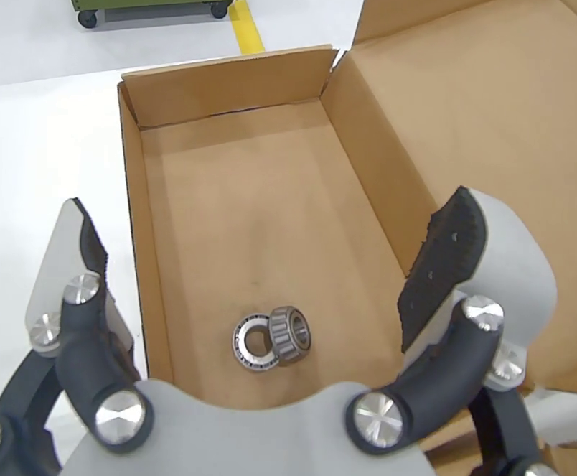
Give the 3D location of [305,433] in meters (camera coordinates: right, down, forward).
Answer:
(0.003, 0.032, 0.062)

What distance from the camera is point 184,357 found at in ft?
0.849

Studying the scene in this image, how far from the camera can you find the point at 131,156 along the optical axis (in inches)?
10.50

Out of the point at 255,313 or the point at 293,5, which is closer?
the point at 255,313

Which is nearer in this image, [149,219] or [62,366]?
[62,366]

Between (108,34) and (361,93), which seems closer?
(361,93)

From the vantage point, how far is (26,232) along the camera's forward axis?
283 mm

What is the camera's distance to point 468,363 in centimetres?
7.5

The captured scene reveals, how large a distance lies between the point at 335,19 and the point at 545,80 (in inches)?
51.53

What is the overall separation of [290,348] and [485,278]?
0.595 ft

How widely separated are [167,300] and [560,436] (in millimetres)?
262

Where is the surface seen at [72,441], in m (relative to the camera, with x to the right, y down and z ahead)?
(-0.145, 0.136, 0.234)

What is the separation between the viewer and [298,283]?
0.945 feet

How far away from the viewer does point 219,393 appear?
253 millimetres

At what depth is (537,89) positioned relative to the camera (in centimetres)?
26.9

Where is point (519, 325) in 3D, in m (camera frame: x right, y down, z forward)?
(0.054, 0.021, 0.085)

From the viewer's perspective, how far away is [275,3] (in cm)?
132.7

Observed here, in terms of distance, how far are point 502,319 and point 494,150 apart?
0.746 feet

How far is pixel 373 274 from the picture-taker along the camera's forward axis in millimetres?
298

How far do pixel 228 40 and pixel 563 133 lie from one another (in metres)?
1.263

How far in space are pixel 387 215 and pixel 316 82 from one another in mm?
158

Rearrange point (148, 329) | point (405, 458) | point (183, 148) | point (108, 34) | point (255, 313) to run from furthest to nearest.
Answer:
point (108, 34)
point (183, 148)
point (255, 313)
point (148, 329)
point (405, 458)

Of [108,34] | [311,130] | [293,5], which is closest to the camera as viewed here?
[311,130]
